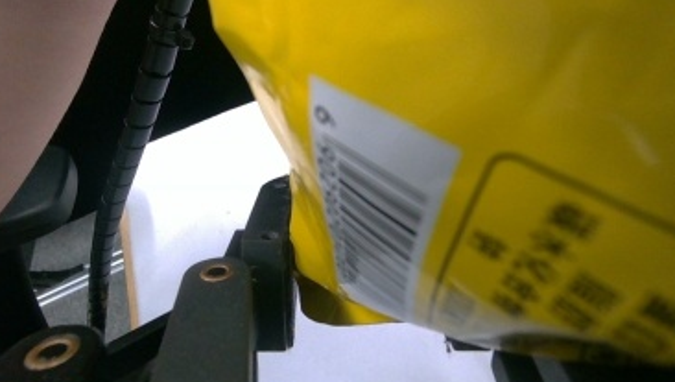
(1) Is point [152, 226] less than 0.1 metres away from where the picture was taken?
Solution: nope
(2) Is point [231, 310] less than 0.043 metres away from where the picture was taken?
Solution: nope
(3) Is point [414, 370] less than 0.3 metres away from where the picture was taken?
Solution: yep
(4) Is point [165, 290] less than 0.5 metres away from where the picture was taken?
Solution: yep
